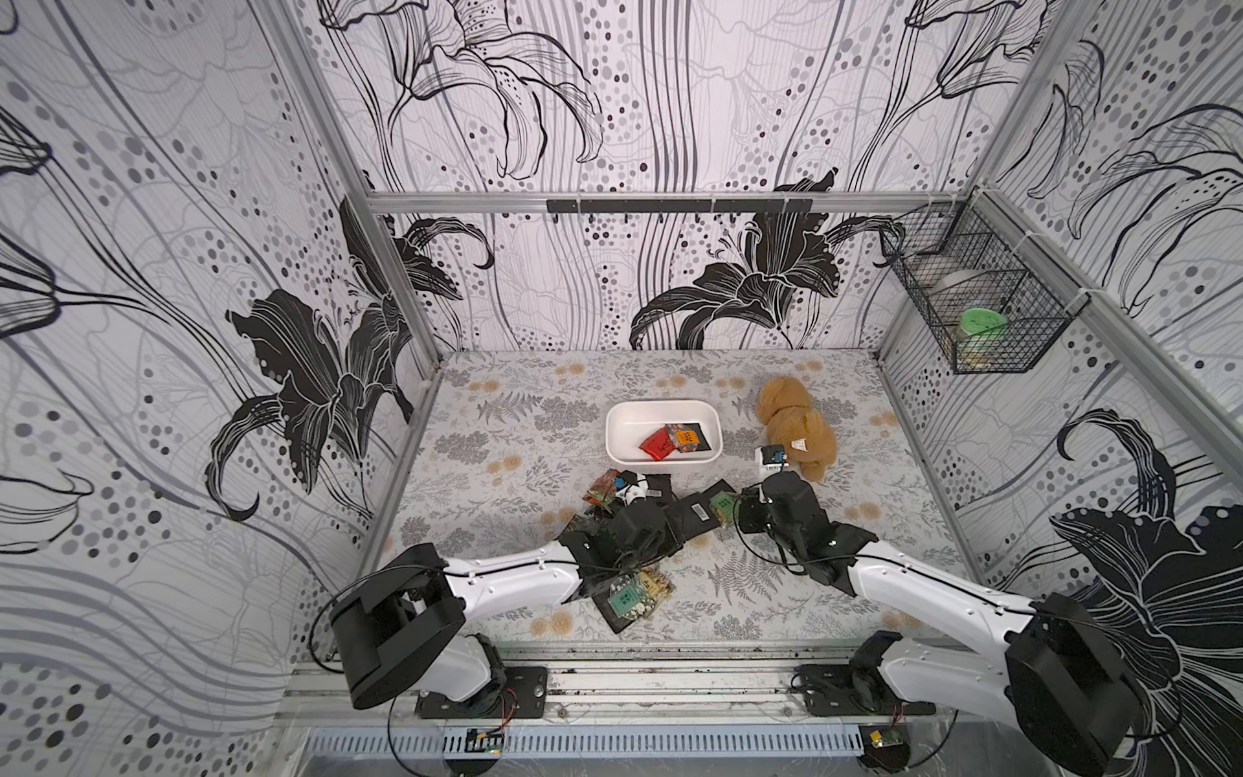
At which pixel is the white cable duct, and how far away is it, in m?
(326, 744), 0.719 m
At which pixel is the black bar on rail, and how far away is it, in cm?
(772, 206), 92.5 cm
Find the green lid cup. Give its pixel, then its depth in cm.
(979, 335), 72.9 cm
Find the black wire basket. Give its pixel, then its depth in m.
(988, 294), 0.811 m
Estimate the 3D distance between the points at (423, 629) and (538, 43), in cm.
83.8
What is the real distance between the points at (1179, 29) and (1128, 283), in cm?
31.0
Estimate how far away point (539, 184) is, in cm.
93.1
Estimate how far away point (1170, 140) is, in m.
0.605
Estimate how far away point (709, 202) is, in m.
0.917
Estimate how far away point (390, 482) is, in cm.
106.1
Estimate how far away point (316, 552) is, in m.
0.837
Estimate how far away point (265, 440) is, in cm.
71.2
